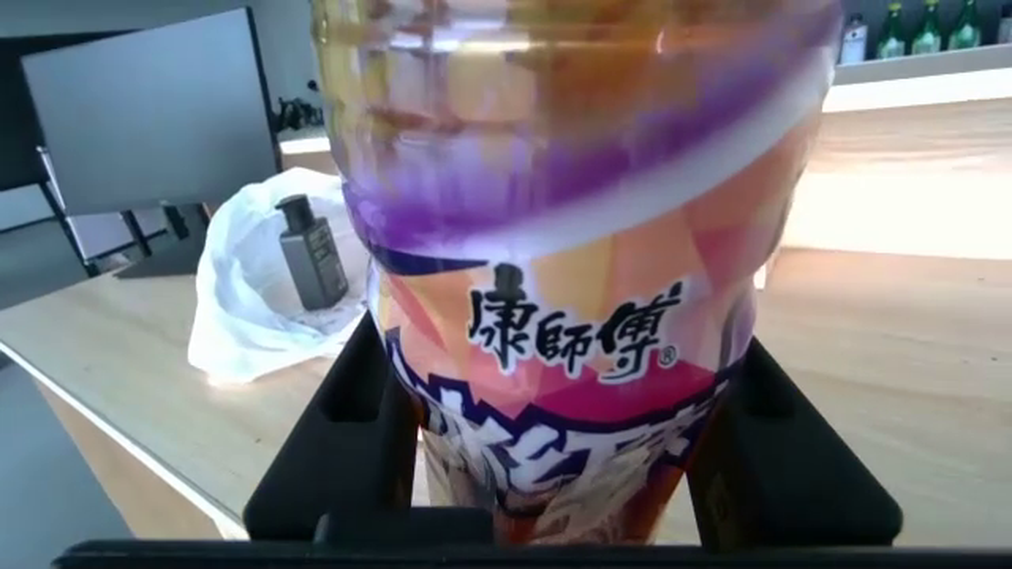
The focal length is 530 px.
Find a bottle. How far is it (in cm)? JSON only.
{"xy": [307, 239], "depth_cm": 60.8}
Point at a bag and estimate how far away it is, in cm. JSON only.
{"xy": [258, 334], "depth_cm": 55.5}
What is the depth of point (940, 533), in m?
0.259
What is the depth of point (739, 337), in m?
0.078
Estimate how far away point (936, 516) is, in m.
0.266
